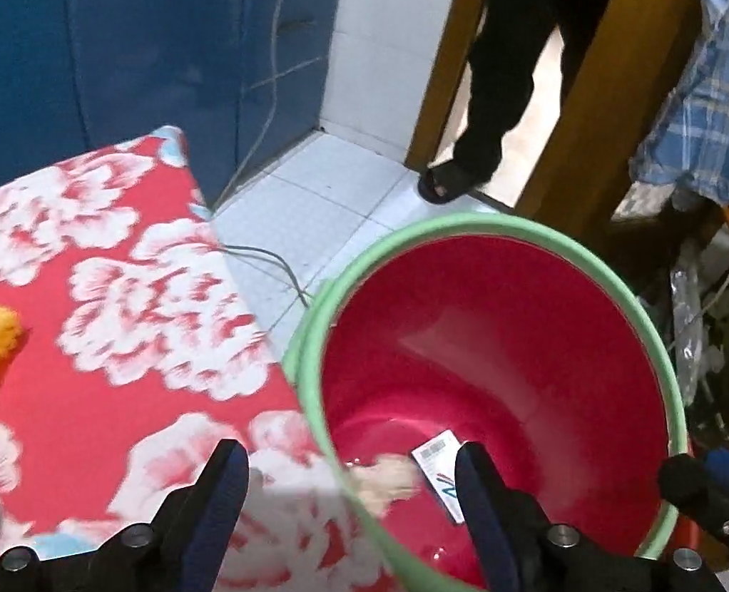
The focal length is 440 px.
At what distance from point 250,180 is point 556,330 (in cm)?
94.4

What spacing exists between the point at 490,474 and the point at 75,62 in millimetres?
676

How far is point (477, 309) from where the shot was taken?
1.089 feet

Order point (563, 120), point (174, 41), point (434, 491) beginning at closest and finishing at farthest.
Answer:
1. point (434, 491)
2. point (563, 120)
3. point (174, 41)

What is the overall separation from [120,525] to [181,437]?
0.042m

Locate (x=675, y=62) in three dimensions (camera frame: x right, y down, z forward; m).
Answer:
(0.364, -0.286, 0.369)

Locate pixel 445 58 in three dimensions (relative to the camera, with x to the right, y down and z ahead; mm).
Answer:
(204, -604, 985)

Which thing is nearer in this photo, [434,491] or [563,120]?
[434,491]

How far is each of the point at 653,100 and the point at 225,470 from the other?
57.7 cm

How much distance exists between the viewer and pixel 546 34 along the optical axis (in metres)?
0.803

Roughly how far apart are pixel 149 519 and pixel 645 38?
580 millimetres

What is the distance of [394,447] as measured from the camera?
16.30 inches

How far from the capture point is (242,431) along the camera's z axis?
0.158 m

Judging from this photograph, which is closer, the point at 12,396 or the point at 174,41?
the point at 12,396

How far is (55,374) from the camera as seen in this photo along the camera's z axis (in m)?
0.154

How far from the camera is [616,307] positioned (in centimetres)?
27.3

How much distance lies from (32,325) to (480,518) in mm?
204

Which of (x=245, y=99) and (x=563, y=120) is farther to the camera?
(x=245, y=99)

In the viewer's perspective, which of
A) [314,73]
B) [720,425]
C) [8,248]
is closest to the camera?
[8,248]

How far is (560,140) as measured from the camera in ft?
1.574

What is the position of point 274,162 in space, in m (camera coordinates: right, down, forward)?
(-0.244, -0.368, 1.151)

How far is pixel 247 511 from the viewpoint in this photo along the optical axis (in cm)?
13.9

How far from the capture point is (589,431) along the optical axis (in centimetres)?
31.0
